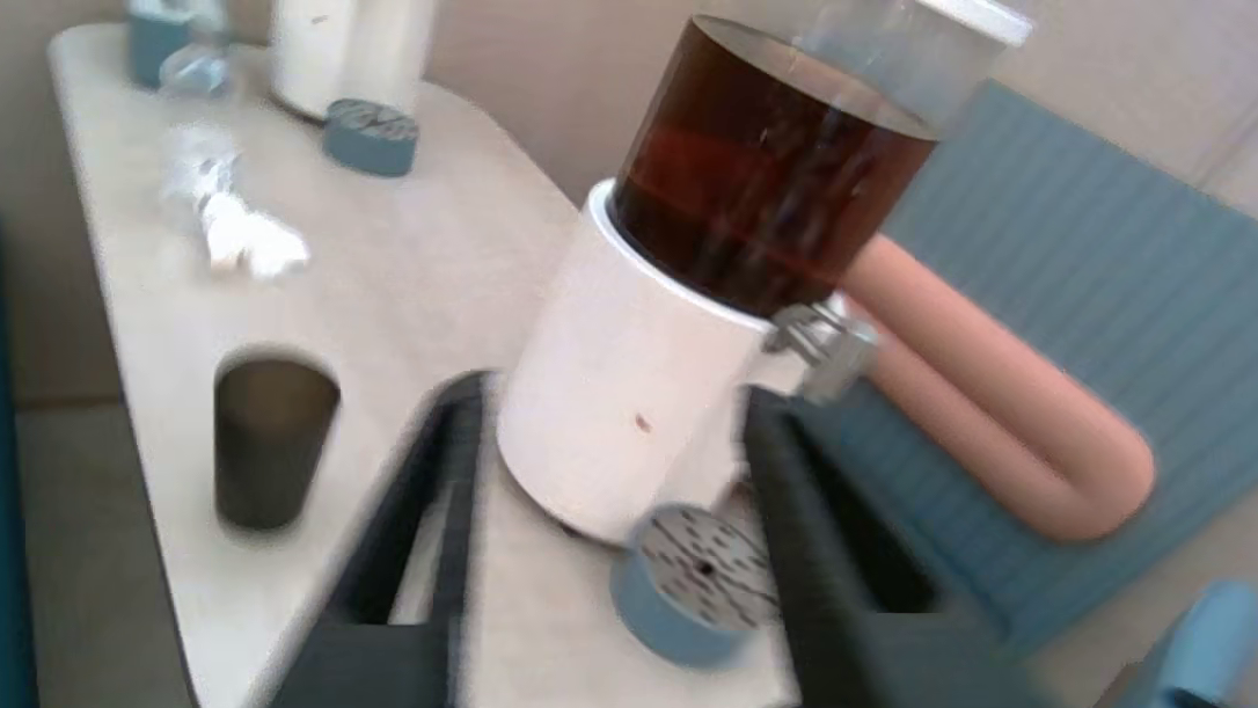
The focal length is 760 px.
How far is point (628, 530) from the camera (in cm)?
61.0
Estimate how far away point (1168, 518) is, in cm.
109.2
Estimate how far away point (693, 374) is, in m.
0.52
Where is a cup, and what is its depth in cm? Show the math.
Position in the image: (273, 389)
Endpoints: (277, 352), (277, 528)
Span in pixels = 528 − 352 = 176 px
Real span ≈ 12.0 cm
Depth = focal length × real span ÷ span in pixels = 760 × 12.0 ÷ 176 = 51.8 cm
